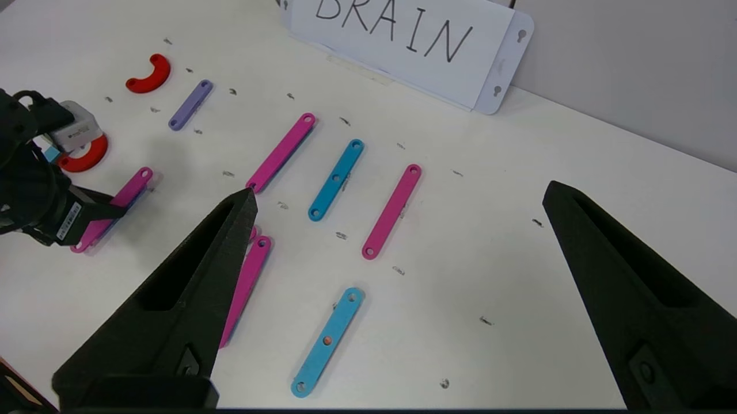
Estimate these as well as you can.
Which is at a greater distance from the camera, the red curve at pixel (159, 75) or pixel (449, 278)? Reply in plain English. Between the red curve at pixel (159, 75) and pixel (449, 278), the one lying at greater depth is the red curve at pixel (159, 75).
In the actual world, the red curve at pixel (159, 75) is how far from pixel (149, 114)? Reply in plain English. In the real scene, the red curve at pixel (159, 75) and pixel (149, 114) are separated by 6.4 cm, point to point.
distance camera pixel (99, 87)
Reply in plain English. The camera sees pixel (99, 87) at a depth of 54.8 cm.
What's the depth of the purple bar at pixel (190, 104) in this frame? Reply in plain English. In camera coordinates, the purple bar at pixel (190, 104) has a depth of 51.5 cm.
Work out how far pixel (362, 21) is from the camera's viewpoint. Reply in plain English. From the viewpoint of this photo, pixel (362, 21) is 49.1 cm away.
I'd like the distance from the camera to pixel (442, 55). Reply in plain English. The range from the camera to pixel (442, 55) is 46.2 cm.
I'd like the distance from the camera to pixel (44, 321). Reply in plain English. From where the picture was taken, pixel (44, 321) is about 42.5 cm away.
